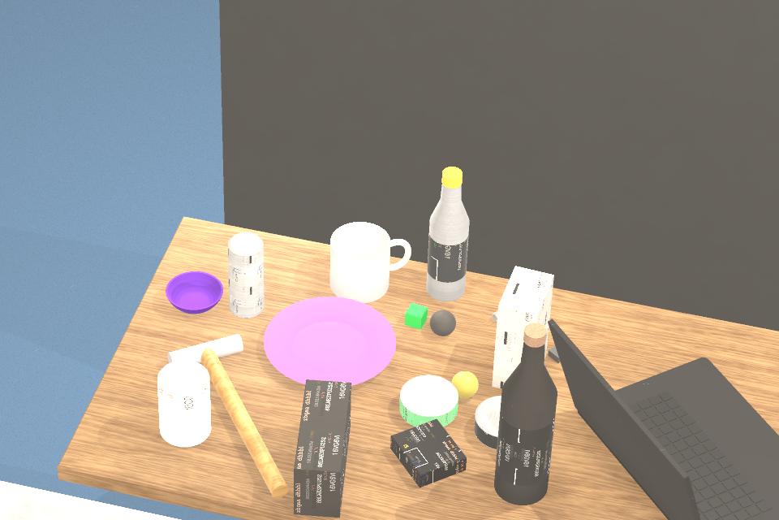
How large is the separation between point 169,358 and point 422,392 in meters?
0.383

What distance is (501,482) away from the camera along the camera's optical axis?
3.332 metres

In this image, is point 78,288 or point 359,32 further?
point 78,288

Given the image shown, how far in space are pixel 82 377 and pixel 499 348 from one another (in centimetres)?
128.3

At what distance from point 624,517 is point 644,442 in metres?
0.179

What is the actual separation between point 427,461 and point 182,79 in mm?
2034

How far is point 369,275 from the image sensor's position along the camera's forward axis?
3612mm

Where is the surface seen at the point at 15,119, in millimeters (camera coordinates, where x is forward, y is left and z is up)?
(5090, 799, 301)

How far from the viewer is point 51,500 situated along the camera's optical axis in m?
3.064

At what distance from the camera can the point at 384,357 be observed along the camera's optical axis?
354.0 centimetres

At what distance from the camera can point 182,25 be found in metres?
5.360

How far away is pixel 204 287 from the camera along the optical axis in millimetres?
3650

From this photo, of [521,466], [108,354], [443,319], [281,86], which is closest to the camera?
[521,466]

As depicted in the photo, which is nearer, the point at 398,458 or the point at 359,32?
the point at 398,458

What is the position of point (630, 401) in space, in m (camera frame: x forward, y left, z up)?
(3.487, -0.353, -0.207)

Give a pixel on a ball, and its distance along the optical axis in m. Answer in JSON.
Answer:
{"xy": [465, 383], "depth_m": 3.472}

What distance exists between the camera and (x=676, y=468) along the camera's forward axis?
311.9 cm

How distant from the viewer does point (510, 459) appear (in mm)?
3290
